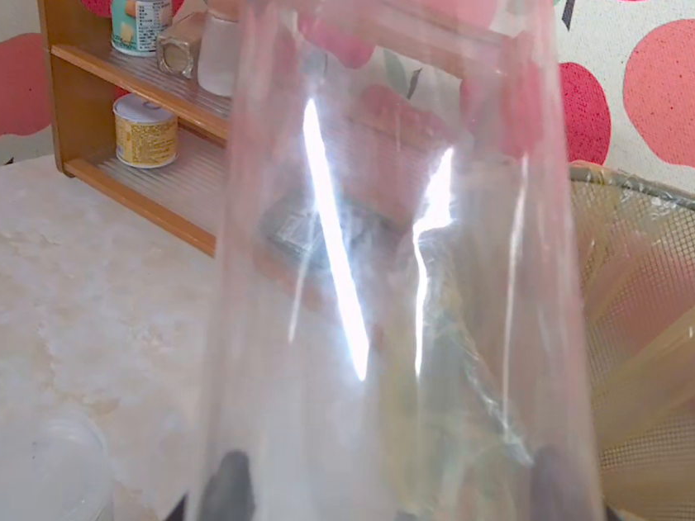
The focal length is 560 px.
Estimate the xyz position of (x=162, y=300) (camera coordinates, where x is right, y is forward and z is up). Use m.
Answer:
(-0.182, 0.580, -0.033)

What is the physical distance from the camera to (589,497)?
2.76 inches

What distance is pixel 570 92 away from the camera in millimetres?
577

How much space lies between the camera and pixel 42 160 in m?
0.720

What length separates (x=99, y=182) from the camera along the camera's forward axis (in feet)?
2.239

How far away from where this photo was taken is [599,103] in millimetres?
561

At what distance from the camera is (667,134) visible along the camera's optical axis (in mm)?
526

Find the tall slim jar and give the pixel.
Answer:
(394, 203)

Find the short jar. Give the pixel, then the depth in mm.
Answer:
(41,512), 302 mm

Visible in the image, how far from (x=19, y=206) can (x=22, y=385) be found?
24.4cm

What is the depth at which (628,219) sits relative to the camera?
0.339 m

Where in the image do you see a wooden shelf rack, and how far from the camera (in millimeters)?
(65, 50), 596 millimeters

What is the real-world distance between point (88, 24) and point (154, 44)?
0.076 m

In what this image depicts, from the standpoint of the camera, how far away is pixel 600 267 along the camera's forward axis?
358mm

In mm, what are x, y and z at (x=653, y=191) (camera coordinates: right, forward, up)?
(190, 330, 40)
